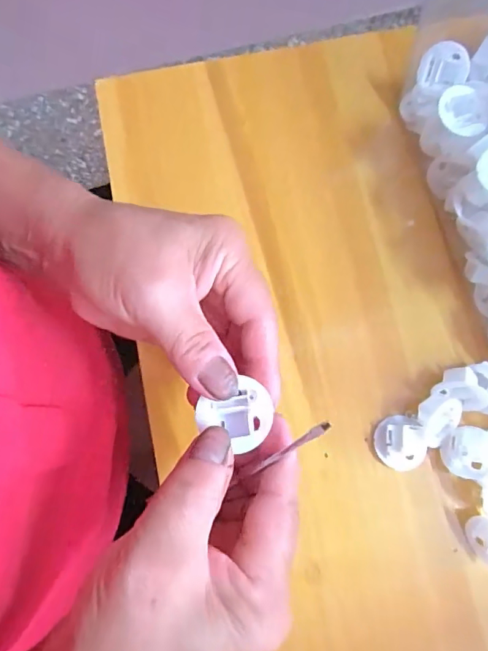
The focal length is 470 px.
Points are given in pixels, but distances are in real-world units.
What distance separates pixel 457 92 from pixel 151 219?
0.215 m

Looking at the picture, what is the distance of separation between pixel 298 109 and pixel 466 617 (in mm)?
359

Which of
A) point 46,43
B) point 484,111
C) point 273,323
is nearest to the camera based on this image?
point 273,323

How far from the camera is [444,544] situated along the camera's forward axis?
0.288 m

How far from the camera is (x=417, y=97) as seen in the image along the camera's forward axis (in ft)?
1.064

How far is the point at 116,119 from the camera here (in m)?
0.351

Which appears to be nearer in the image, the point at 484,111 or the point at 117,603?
the point at 117,603

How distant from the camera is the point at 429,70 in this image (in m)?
0.313

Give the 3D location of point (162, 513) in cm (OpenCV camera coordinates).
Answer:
(-2.9, 6.7, 16.8)

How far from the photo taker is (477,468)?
28.1 centimetres

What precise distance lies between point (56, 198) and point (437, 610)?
0.313m

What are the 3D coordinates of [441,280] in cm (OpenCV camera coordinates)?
(13.9, -3.2, 32.9)

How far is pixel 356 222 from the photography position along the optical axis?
33.9 cm

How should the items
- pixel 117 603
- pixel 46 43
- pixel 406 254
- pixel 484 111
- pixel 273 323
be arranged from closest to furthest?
pixel 117 603, pixel 273 323, pixel 484 111, pixel 406 254, pixel 46 43

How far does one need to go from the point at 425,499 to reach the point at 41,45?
1641 millimetres

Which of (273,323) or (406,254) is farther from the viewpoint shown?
(406,254)

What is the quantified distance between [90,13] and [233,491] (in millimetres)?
1463

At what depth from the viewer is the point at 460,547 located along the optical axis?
28.7cm

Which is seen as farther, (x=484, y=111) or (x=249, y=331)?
(x=484, y=111)

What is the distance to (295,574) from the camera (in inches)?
11.18

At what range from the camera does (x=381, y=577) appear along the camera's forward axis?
0.938ft

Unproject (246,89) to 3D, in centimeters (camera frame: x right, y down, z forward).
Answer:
(0.2, -18.2, 35.9)

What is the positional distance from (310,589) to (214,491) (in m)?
0.152
